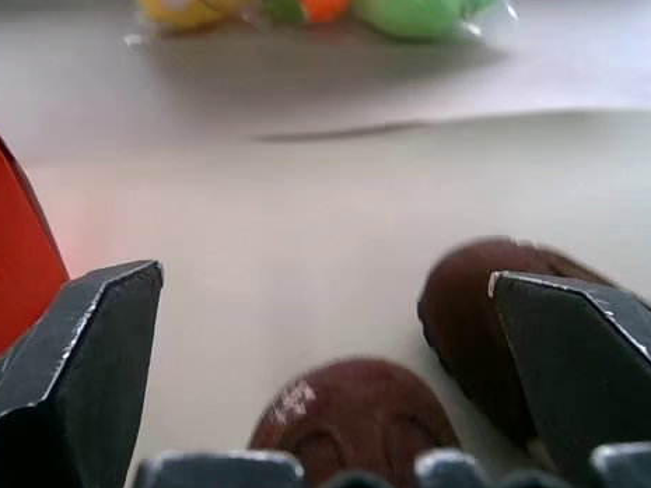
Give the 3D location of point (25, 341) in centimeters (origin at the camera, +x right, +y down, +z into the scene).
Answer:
(-3.6, 1.2, 6.4)

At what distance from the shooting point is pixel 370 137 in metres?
0.286

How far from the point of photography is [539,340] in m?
0.092

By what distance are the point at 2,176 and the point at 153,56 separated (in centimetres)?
21.9

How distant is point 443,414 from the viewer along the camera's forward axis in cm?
14.3

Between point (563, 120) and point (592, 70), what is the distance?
0.212ft

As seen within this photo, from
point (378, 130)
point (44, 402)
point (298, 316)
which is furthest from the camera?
point (378, 130)

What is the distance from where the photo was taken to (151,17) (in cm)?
34.7

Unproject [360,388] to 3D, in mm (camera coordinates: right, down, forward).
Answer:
(9, 37, 142)

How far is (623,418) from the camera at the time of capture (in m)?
0.071

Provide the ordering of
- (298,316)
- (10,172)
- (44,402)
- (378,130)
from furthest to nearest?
(378,130) → (298,316) → (10,172) → (44,402)

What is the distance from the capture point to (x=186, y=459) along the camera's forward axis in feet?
0.179

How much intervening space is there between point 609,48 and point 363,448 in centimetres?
34.0

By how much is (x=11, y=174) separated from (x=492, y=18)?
1.081ft

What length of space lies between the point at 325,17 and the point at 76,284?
0.312m

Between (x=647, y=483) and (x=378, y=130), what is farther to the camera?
(x=378, y=130)

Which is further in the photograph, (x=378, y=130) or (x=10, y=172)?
(x=378, y=130)

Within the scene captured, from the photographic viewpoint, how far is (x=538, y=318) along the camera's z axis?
9.3 cm

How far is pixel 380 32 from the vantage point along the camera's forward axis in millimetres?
362

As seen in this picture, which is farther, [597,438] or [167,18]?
[167,18]

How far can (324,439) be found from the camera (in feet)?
0.426

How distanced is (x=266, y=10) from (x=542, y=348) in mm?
321

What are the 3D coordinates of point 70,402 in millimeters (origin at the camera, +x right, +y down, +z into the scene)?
(-28, 18, 59)
